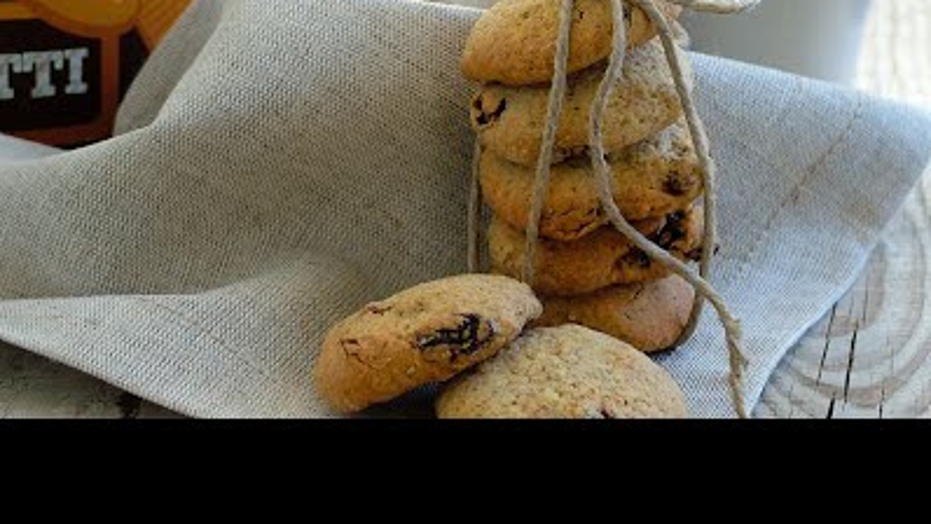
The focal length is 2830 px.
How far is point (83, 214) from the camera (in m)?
0.738
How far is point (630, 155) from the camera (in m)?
0.695
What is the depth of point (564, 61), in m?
0.679
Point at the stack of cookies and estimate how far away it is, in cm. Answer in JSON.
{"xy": [571, 200], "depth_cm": 68.9}
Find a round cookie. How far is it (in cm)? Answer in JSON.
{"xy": [564, 382], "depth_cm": 65.5}
